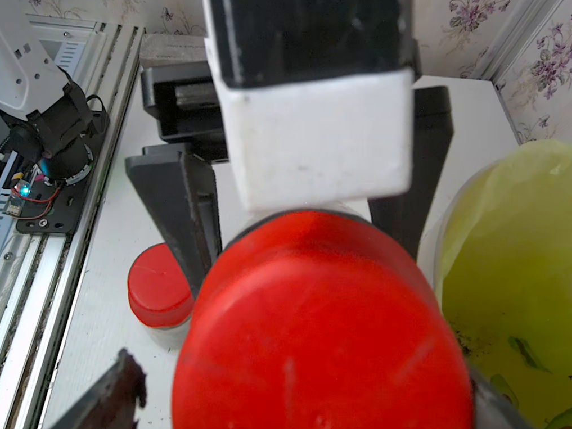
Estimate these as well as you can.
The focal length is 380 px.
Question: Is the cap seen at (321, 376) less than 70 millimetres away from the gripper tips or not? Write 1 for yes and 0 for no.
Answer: 1

